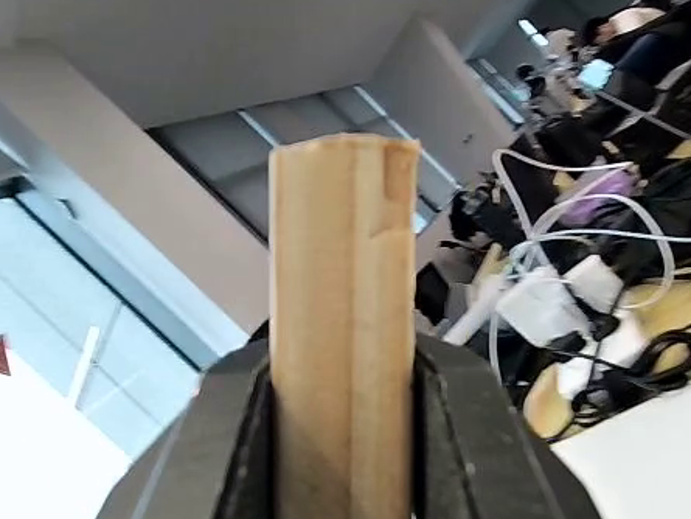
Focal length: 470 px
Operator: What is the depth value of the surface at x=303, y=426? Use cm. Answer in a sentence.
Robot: From the lens, the surface at x=303, y=426 is about 7.2 centimeters away.
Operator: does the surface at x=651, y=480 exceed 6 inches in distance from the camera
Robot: yes
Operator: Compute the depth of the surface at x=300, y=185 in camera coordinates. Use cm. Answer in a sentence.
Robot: The estimated depth of the surface at x=300, y=185 from the camera is 7.6 centimeters.
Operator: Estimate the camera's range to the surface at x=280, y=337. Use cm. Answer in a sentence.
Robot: Looking through the camera, the surface at x=280, y=337 is about 7.5 centimeters away.
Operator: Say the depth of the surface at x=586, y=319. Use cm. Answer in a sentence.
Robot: The distance from the camera to the surface at x=586, y=319 is 51.7 centimeters.
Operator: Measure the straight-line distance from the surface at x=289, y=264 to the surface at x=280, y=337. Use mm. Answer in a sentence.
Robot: distance from the surface at x=289, y=264 to the surface at x=280, y=337 is roughly 12 millimeters
